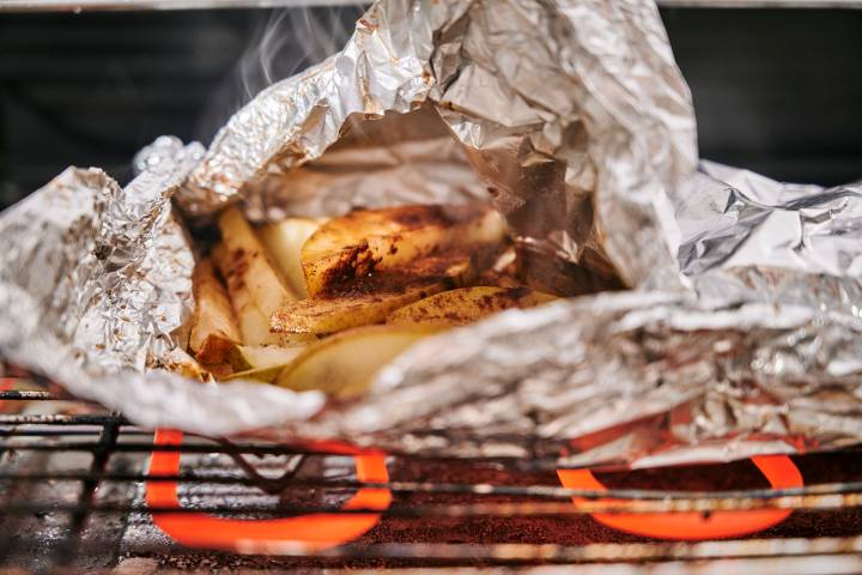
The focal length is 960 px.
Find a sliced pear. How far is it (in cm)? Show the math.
Location: (377, 295)
Edge pixels: (274, 331), (485, 259)
Span in pixels = √((485 - 274)² + (331 - 259)²) = 223 px
Real span ≈ 8.3 cm
Depth = focal length · real span / span in pixels = 960 · 8.3 / 223 = 35.7 cm
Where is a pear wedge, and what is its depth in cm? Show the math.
Location: (389, 241)
Edge pixels: (303, 262), (497, 215)
Span in pixels = √((497 - 303)² + (262 - 215)²) = 200 px
Real span ≈ 8.0 cm
Depth = focal length · real span / span in pixels = 960 · 8.0 / 200 = 38.4 cm
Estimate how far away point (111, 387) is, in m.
0.28
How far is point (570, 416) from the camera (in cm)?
28.7
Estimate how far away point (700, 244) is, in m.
0.34
